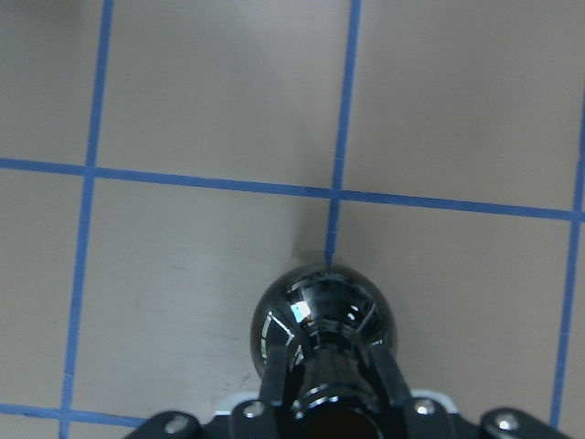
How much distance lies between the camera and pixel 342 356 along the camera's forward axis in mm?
151

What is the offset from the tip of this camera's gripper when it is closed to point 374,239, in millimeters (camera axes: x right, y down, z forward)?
(65, -38, 258)

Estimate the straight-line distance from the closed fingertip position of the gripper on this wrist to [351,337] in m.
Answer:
0.019

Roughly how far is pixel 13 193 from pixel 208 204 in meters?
0.191

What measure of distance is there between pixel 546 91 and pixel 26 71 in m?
0.513

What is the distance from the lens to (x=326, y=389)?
12.3cm

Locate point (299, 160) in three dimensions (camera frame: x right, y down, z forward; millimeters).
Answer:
(3, -57, 417)

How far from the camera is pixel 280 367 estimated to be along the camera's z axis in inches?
5.59

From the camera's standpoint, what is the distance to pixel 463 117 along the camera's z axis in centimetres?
41.9

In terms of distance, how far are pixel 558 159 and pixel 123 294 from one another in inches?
17.77

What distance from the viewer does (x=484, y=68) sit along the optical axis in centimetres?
41.9

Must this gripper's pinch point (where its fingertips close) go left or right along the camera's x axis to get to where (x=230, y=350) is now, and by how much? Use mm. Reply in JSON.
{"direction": "left", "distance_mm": 76}

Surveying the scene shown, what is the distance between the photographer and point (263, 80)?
41.5 cm

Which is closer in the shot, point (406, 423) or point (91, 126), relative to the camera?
point (406, 423)

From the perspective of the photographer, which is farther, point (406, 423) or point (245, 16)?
point (245, 16)

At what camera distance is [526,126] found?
421 mm

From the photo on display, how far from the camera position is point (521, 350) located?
42.2 centimetres

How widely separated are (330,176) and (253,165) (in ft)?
0.250

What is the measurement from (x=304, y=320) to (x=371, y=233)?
0.240 metres

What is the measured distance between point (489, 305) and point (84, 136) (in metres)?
0.433

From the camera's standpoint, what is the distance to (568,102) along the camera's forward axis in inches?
16.58

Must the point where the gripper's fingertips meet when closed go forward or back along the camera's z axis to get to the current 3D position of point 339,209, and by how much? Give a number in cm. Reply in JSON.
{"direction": "forward", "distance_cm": 25.7}

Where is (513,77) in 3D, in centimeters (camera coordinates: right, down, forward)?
(21.6, -14.1, 42.0)

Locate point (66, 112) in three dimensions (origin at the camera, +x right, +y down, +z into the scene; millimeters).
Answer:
(-225, -104, 412)
